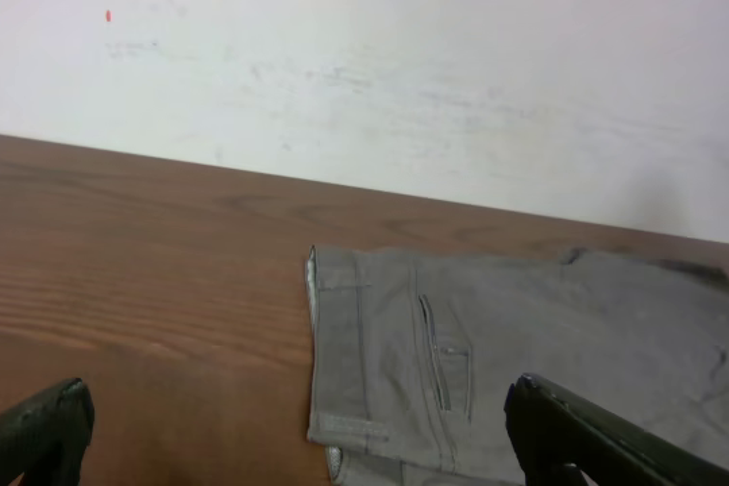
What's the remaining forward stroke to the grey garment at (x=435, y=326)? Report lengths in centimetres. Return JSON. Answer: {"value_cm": 25.2}
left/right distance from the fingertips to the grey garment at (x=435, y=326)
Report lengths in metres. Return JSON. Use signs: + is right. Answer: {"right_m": 0.121}
